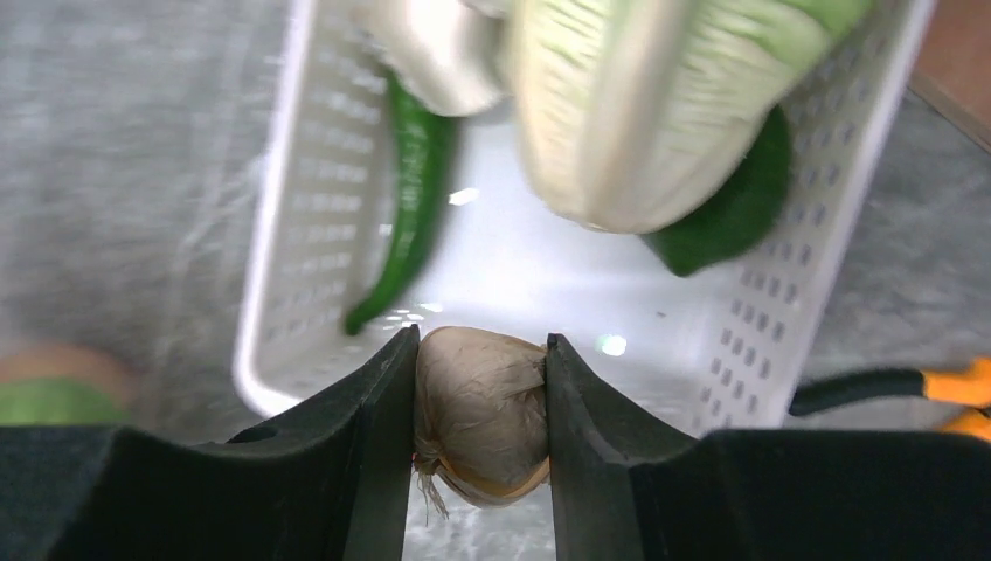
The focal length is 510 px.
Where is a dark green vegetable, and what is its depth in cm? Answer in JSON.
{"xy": [730, 222], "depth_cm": 19.9}
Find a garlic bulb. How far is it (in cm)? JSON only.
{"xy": [479, 421], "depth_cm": 12.1}
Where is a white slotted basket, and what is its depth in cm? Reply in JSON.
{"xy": [697, 341], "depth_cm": 25.7}
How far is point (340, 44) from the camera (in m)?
0.209
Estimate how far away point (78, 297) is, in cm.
32.0
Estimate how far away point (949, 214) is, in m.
0.236
